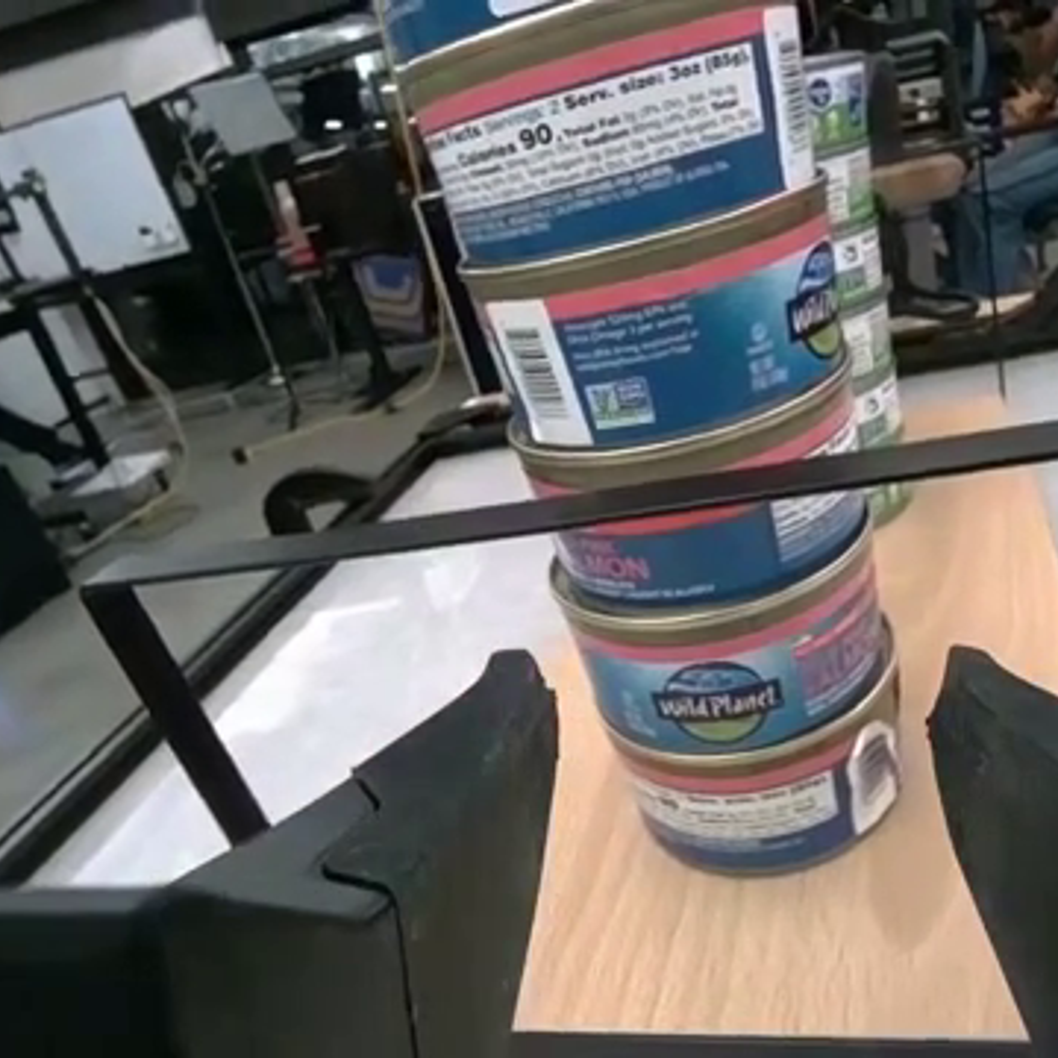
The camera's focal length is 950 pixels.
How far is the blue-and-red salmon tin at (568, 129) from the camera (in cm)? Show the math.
True size: about 7.7 cm
Endpoints: (437, 167), (801, 63)
Size in the image = sqrt((801 - 437)^2 + (167 - 63)^2) = 379 px
Distance = focal length * true size / size in the image = 950 * 7.7 / 379 = 19.3 cm
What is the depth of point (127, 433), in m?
5.082
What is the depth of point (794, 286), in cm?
20.0
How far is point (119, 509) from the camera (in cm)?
431.2
